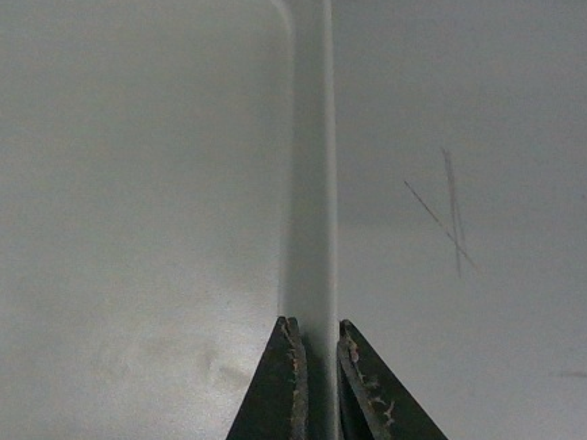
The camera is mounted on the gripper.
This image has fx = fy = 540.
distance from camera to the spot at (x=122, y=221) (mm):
116
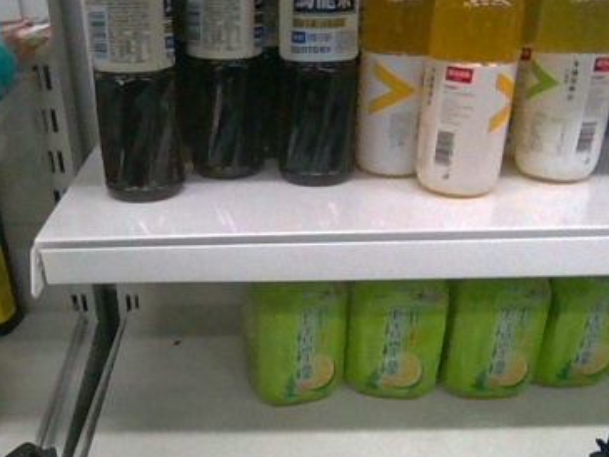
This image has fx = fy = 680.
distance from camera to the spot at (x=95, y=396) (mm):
714
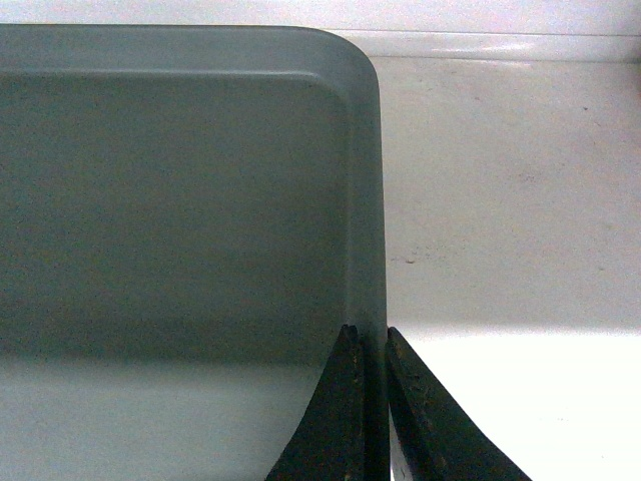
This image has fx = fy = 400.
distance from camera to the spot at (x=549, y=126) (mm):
275
